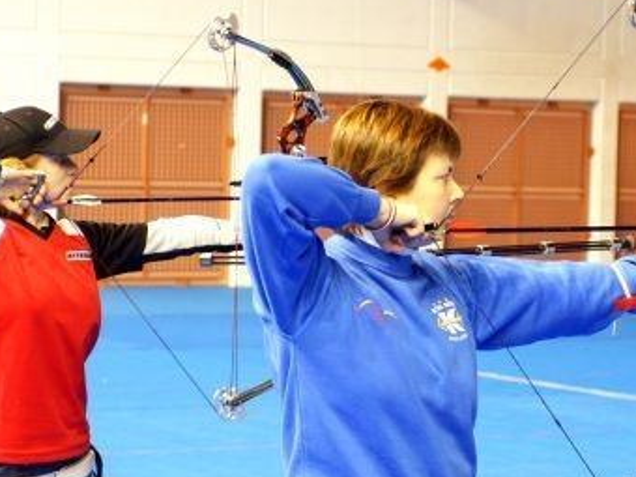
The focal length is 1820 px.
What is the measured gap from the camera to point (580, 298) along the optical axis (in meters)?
3.44

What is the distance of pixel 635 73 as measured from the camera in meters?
20.9

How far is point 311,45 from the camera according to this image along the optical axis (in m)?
19.2

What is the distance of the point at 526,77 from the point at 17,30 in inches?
226

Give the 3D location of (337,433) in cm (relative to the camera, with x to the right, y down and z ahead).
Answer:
(3, 33, 312)

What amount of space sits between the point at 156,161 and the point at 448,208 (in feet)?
51.8

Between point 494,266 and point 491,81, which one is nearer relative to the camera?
point 494,266

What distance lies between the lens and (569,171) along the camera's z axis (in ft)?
67.9

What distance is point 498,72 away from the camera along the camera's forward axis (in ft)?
66.0

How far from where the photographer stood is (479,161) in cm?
2010

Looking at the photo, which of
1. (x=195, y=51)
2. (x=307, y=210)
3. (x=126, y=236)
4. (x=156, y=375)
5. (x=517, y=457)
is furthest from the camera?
(x=195, y=51)

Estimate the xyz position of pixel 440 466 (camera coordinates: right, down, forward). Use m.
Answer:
(0.21, 0.39, 3.13)

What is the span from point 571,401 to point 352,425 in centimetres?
815

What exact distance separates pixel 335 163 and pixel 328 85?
53.0ft

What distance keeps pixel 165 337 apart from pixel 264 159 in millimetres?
11265

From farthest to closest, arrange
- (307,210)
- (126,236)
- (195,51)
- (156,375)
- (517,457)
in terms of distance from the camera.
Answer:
(195,51), (156,375), (517,457), (126,236), (307,210)

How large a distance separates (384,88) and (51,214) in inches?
610

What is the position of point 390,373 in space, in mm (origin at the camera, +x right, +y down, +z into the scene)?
(123, 230, 3109)

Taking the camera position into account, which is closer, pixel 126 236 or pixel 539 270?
pixel 539 270

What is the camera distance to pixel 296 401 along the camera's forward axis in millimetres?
3160

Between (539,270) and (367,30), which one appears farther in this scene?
(367,30)

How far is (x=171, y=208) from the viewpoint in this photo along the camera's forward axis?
1835cm

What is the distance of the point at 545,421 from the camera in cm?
1032
